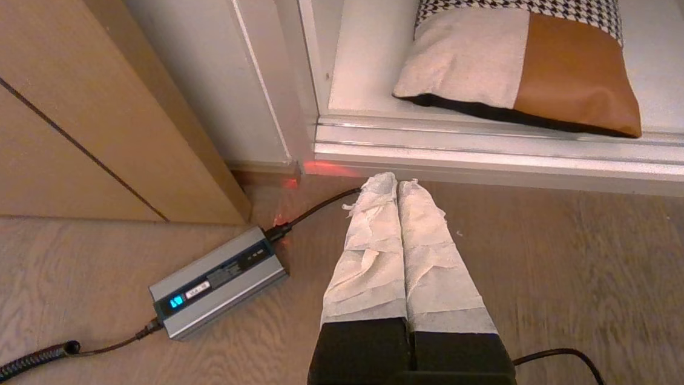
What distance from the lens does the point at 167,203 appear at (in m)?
0.673

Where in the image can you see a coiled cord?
[16, 366]

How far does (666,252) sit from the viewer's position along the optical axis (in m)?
0.699

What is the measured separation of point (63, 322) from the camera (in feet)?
2.297

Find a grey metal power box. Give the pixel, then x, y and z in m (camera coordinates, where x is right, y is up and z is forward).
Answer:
[218, 282], at (-0.209, -0.153, 0.664)

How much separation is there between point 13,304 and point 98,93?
545 millimetres

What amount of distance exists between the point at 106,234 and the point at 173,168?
0.324 m

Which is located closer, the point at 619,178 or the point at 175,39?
the point at 175,39

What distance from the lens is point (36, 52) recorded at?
38.0 cm

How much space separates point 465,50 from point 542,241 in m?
0.376

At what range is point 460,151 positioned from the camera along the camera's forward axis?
2.427 ft

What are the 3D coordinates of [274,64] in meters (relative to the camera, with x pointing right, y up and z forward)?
(-0.092, 0.173, 0.539)

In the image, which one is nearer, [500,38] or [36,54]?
[36,54]

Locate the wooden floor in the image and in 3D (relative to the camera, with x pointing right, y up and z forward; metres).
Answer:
(602, 273), at (0.471, -0.146, 0.688)

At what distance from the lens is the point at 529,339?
64.6 cm

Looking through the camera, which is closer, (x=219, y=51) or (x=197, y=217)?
(x=219, y=51)

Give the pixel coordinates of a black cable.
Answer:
(315, 210)

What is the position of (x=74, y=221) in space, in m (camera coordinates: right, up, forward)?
(-0.529, -0.057, 0.788)

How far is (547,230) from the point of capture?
2.396 feet

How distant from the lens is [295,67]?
578 millimetres

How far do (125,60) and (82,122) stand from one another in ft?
0.483
